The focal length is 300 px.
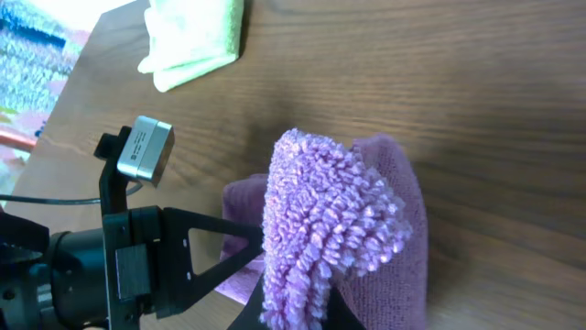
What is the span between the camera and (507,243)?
16.8 centimetres

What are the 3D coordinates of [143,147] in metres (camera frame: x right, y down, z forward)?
(-0.097, -0.011, 0.195)

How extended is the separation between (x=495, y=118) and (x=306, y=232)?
0.177m

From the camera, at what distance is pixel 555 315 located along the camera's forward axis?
14.9 cm

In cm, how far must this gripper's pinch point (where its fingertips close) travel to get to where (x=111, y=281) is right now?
11.6

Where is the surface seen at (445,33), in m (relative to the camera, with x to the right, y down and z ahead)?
(0.121, -0.101, 0.229)

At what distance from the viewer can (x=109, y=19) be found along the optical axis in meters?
0.696

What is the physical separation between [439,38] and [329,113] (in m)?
0.103

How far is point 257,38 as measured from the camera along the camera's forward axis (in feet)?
1.169

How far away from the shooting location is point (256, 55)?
34.6cm

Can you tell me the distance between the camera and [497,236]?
172 mm

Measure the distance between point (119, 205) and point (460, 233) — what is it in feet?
0.709

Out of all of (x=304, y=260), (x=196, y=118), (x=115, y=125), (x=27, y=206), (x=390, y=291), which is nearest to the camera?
(x=304, y=260)

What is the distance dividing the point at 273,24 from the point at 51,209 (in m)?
0.496

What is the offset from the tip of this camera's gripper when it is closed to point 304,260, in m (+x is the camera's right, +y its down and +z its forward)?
(0.004, -0.010, -0.018)

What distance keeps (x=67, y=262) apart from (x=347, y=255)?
0.171 meters

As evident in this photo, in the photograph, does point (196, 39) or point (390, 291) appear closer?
point (390, 291)

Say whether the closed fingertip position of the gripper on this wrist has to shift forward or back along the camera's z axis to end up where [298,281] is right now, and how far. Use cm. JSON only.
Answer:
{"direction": "back", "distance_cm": 2.3}

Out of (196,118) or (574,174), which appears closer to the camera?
(574,174)

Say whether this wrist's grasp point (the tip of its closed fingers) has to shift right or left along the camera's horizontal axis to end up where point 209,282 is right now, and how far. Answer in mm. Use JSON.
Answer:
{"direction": "left", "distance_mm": 53}

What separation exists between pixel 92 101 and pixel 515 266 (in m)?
0.684

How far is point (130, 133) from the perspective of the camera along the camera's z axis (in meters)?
0.196

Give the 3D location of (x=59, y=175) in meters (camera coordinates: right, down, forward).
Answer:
(-0.429, 0.022, 0.547)

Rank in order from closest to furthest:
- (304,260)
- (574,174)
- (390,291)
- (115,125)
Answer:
(304,260) < (390,291) < (574,174) < (115,125)

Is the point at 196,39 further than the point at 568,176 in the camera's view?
Yes

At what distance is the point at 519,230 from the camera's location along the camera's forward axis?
0.167 meters

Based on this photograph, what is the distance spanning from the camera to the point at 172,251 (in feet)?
0.604
